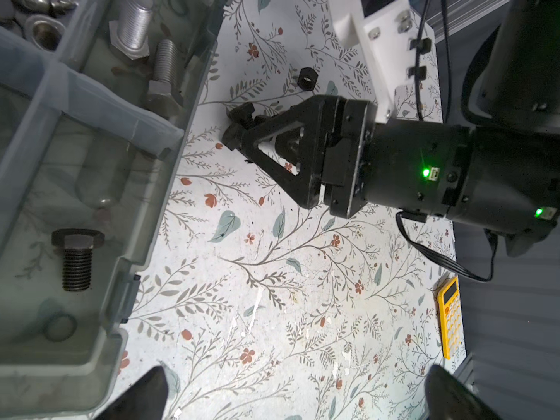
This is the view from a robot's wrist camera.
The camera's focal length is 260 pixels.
- Which half of the photo, right or left, would you crop off to get rid of the screw at 77,242?
- Left
- In standard pixel coordinates, does the black nut at 307,77 have a larger x-coordinate than the screw at 77,242?
- Yes
- Suppose you skip the screw at 77,242 except when it is nearer the camera than the black nut at 307,77. Do you skip the screw at 77,242?
- No
